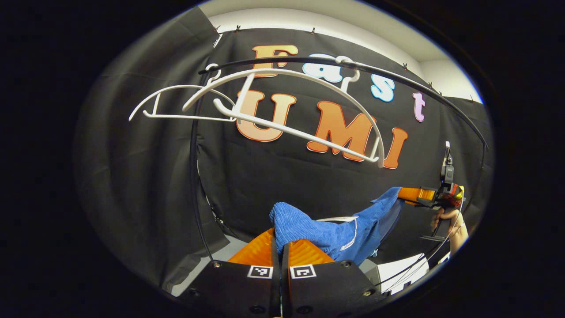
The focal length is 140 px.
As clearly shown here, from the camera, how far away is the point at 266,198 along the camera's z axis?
32.97 inches

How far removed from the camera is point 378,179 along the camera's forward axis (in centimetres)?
68.9

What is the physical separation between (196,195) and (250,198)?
50.8 cm

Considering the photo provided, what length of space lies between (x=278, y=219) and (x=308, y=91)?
70.6 cm

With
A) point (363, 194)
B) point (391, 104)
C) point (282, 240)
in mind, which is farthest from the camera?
point (363, 194)

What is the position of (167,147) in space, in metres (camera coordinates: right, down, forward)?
(-0.612, -0.086, 0.568)

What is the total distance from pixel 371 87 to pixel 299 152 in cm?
60.9

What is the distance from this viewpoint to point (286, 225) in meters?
0.12

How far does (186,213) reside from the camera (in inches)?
29.43

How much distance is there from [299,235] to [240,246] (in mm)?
1319

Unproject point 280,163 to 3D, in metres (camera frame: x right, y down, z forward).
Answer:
(-0.007, 0.010, 0.753)

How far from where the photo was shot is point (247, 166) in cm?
78.7

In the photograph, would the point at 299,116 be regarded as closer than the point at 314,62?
No

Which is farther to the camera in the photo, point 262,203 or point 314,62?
point 262,203

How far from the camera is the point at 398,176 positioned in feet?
2.06

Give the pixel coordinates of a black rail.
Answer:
(397, 77)

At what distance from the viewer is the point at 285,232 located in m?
0.12

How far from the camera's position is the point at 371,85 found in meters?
0.57

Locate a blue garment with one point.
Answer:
(336, 229)
